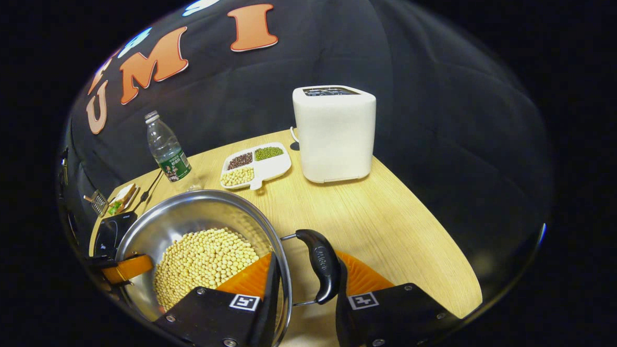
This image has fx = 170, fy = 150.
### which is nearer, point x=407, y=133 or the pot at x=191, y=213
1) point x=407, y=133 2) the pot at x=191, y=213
2)

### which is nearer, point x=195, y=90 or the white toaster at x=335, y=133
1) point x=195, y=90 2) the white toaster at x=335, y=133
2)

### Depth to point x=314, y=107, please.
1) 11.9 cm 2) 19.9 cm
2)

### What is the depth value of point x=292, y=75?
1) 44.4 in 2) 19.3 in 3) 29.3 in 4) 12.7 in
2)

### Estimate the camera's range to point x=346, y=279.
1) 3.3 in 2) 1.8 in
1)

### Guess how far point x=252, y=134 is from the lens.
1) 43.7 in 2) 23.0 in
2)

